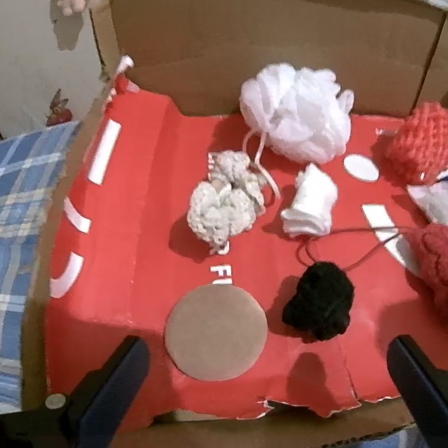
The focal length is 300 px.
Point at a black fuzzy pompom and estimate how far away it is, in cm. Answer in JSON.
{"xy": [320, 308], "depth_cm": 13.9}
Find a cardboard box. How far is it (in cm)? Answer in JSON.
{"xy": [196, 37], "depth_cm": 18.9}
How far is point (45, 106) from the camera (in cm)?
97.6
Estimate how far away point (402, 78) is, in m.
0.234
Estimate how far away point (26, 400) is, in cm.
7.9
